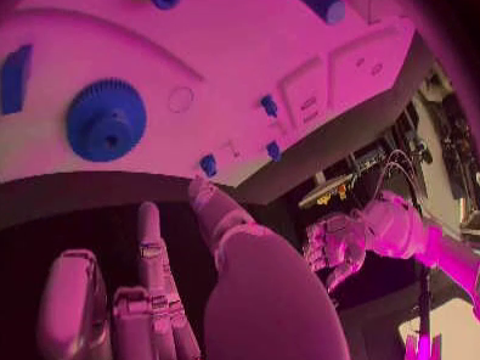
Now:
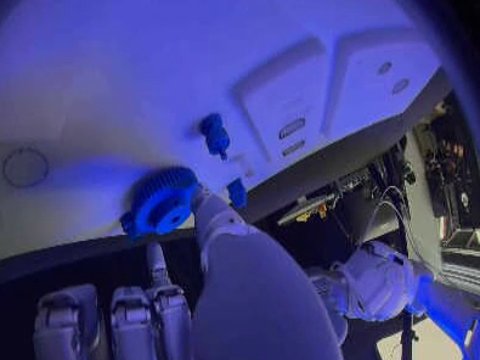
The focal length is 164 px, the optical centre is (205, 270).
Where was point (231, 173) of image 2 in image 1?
[271, 135]
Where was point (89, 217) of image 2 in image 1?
[186, 151]
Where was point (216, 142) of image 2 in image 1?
[270, 109]
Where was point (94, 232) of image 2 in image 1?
[180, 168]
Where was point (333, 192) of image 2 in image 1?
[351, 172]
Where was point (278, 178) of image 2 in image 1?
[301, 145]
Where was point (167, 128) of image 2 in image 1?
[247, 99]
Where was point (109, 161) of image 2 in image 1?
[217, 111]
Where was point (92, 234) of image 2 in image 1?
[179, 170]
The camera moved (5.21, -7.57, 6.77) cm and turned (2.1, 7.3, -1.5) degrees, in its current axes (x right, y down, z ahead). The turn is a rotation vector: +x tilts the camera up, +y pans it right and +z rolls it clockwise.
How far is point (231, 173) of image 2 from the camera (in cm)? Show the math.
In image 1: (271, 135)
Lens distortion: too large to triangulate
Estimated depth ~ 16.0 cm
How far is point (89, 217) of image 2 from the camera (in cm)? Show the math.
In image 1: (186, 151)
Lens distortion: too large to triangulate
Estimated depth ~ 11.1 cm
